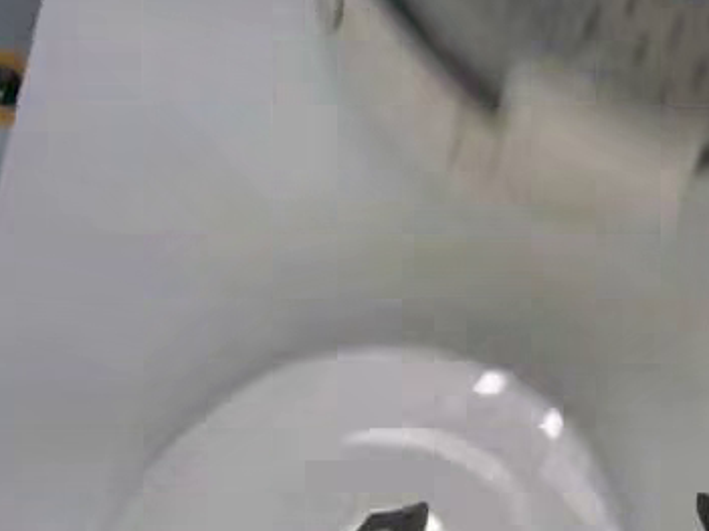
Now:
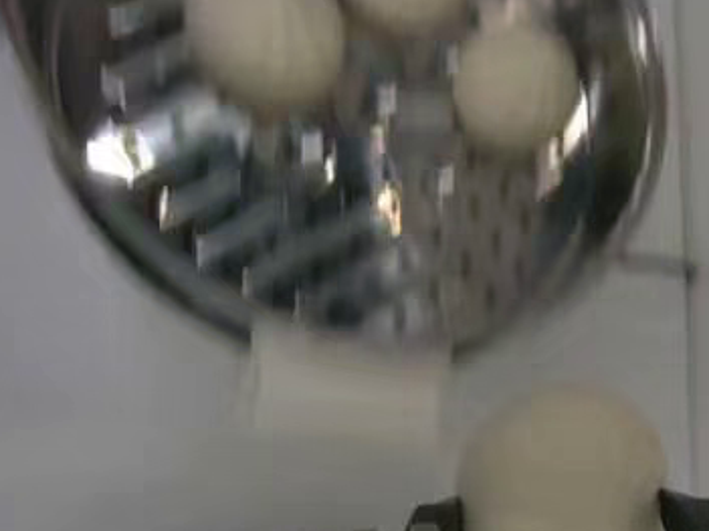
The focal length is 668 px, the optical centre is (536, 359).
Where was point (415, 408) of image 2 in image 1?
[661, 193]
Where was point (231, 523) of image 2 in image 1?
[388, 334]
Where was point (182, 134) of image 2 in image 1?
out of view
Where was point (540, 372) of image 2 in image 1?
out of view
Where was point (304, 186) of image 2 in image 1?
out of view
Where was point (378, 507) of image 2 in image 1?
[531, 348]
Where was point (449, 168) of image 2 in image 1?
out of view
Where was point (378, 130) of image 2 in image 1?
out of view
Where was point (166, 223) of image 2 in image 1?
out of view
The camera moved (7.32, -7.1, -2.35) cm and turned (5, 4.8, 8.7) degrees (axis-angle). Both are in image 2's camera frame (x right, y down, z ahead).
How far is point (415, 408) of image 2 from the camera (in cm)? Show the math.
In image 1: (661, 193)
Lens distortion: small
With the camera's turn undone = (661, 193) rotated by (-5, -4.8, -8.7) degrees = (581, 243)
Shift in x = 581 - 415 = 166 px
Pixels from centre = 581 - 536 = 45 px
Depth = (focal length × move right - pixels from centre × move ahead) / shift = (668 × 7.32 - 45 × (-2.35)) / 166 = (4889.76 - (-105.75)) / 166 = 4995.51 / 166 = 30.1 cm
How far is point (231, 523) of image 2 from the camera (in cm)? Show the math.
In image 1: (388, 334)
Lens distortion: small
With the camera's turn undone = (388, 334) rotated by (-5, -4.8, -8.7) degrees = (330, 420)
Shift in y = 420 - 523 = -103 px
Pixels from centre = 420 - 359 = 61 px
Depth = (focal length × move down - pixels from centre × move ahead) / shift = (668 × (-7.1) - 61 × (-2.35)) / (-103) = (-4742.8 - (-143.35)) / (-103) = -4599.45 / (-103) = 44.7 cm
